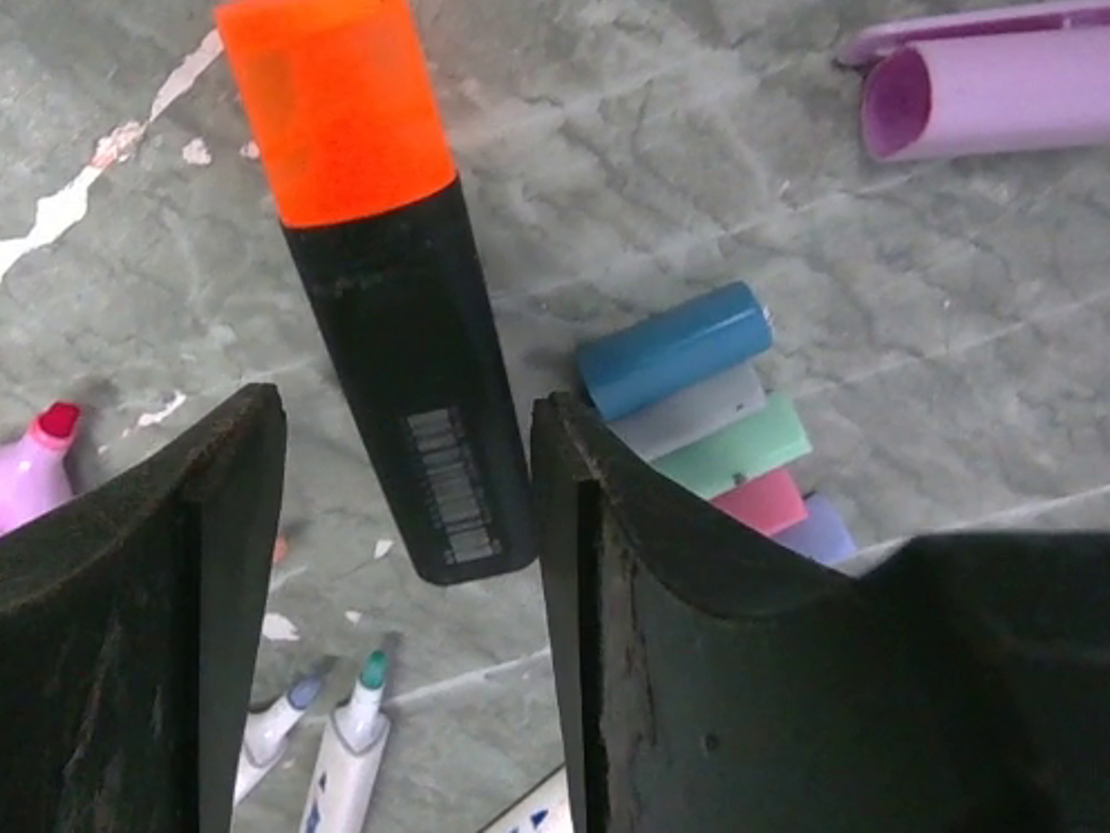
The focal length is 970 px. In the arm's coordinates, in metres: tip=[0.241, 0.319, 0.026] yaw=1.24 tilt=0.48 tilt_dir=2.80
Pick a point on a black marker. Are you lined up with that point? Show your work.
Black marker: pixel (419, 388)
Going straight down, the gripper lands at: (407, 407)
Offset right in the picture: about 0.001 m
Offset up in the picture: about 0.003 m
Picture right, in the arm's axes = (cos(yaw), sin(yaw)) = (cos(1.24), sin(1.24)) = (0.325, 0.946)
Picture up, in the arm's axes = (-sin(yaw), cos(yaw)) = (-0.946, 0.325)
Move = offset right * picture right + offset up * picture up = 0.001 * (0.325, 0.946) + 0.003 * (-0.946, 0.325) = (-0.003, 0.002) m
New position = tip + move = (0.241, 0.319) + (-0.003, 0.002) = (0.238, 0.321) m
Distance to move = sqrt((-0.003)^2 + 0.002^2) = 0.004 m
Lined up (within 0.02 m)? 0.004 < 0.02, so yes
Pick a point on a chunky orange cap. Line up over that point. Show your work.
Chunky orange cap: pixel (341, 92)
Going straight down, the gripper lands at: (407, 407)
Offset right in the picture: about -0.008 m
Offset up in the picture: about 0.049 m
Picture right, in the arm's axes = (cos(yaw), sin(yaw)) = (cos(1.24), sin(1.24)) = (0.325, 0.946)
Picture up, in the arm's axes = (-sin(yaw), cos(yaw)) = (-0.946, 0.325)
Move = offset right * picture right + offset up * picture up = -0.008 * (0.325, 0.946) + 0.049 * (-0.946, 0.325) = (-0.049, 0.008) m
New position = tip + move = (0.241, 0.319) + (-0.049, 0.008) = (0.192, 0.327) m
Distance to move = sqrt((-0.049)^2 + 0.008^2) = 0.050 m
Lined up before moving (within 0.02 m)? 0.050 >= 0.02, so no
